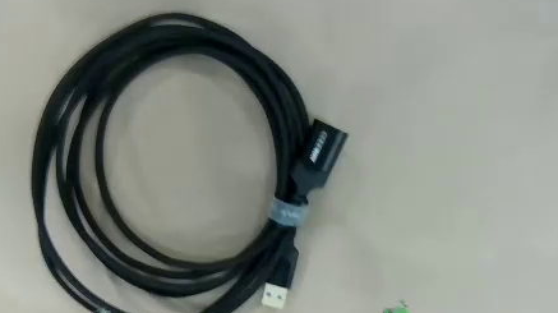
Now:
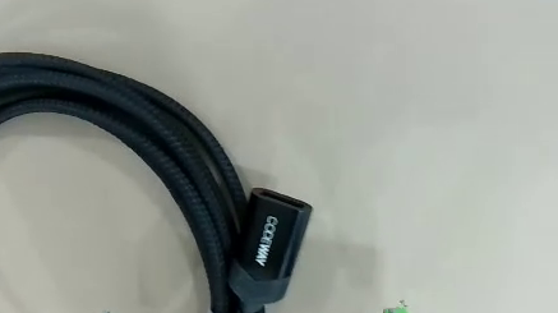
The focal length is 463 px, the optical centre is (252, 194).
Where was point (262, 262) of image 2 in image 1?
[313, 160]
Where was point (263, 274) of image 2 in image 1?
[313, 167]
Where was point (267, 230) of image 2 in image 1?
[319, 139]
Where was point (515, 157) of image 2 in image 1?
[482, 137]
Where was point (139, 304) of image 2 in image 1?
[225, 192]
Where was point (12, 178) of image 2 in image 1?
[163, 96]
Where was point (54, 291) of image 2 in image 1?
[170, 175]
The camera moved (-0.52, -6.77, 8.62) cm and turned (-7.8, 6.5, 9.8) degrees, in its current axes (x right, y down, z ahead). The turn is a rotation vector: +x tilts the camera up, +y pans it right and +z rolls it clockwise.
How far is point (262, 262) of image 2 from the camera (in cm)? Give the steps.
Match in image 1: (313, 160)
Lens distortion: small
Corrected for the turn = (313, 160) rotated by (7.8, -6.5, -9.8) degrees = (249, 91)
Disparity in y = 91 - 262 = -171 px
Pixels from centre = 91 - 194 = -103 px
Depth = (focal length × move down - pixels from centre × move ahead) / disparity = (463 × (-6.77) - (-103) × 8.62) / (-171) = (-3134.51 - (-887.86)) / (-171) = -2246.65 / (-171) = 13.1 cm
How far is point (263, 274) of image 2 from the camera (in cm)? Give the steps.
Match in image 1: (313, 167)
Lens distortion: small
Corrected for the turn = (313, 167) rotated by (7.8, -6.5, -9.8) degrees = (250, 98)
Disparity in y = 98 - 274 = -176 px
Pixels from centre = 98 - 194 = -96 px
Depth = (focal length × move down - pixels from centre × move ahead) / disparity = (463 × (-6.77) - (-96) × 8.62) / (-176) = (-3134.51 - (-827.52)) / (-176) = -2306.99 / (-176) = 13.1 cm
